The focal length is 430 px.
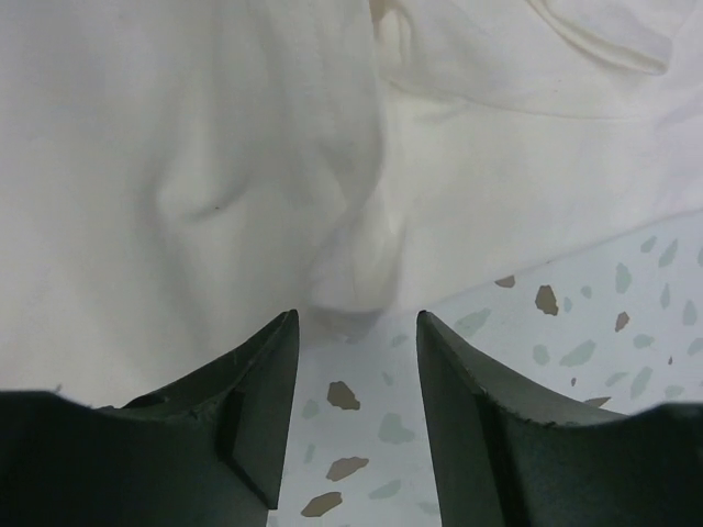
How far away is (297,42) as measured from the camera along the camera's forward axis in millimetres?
145

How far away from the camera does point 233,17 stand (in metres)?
0.137

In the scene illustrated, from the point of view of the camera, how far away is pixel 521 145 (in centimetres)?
17.9

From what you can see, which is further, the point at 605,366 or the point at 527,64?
the point at 605,366

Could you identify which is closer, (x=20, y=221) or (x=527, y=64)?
(x=20, y=221)

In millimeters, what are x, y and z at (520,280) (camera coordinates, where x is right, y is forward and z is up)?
(74, 200, -5)

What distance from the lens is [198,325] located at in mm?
165

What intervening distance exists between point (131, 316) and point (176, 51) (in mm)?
93

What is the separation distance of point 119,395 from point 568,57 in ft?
0.731

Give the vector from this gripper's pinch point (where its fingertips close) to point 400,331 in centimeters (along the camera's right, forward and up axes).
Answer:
(1.9, 4.1, -0.9)

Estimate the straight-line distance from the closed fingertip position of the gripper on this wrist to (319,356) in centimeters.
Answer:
4.2

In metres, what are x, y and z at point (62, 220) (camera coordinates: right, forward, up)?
(-0.099, 0.142, 0.017)

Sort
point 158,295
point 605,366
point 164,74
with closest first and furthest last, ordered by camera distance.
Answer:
1. point 164,74
2. point 158,295
3. point 605,366

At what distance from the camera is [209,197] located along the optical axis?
152mm

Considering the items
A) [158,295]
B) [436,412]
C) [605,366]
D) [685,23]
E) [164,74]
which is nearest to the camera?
[436,412]

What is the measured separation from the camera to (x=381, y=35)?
0.151m

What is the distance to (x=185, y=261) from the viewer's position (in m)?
0.157

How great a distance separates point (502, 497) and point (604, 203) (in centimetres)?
17.8

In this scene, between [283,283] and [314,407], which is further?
[314,407]

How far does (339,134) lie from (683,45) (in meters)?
0.158

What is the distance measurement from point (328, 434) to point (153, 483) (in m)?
0.152

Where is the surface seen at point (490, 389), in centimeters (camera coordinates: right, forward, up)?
(2.6, 8.5, -2.3)

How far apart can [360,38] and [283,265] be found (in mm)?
86

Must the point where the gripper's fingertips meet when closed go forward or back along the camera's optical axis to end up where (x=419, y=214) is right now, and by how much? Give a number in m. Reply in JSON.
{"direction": "forward", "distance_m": 0.027}

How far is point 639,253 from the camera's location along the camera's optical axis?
0.707ft

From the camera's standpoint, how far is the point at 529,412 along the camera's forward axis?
0.235 feet

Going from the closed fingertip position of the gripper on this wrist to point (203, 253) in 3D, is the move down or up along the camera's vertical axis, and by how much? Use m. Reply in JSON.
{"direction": "up", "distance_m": 0.024}
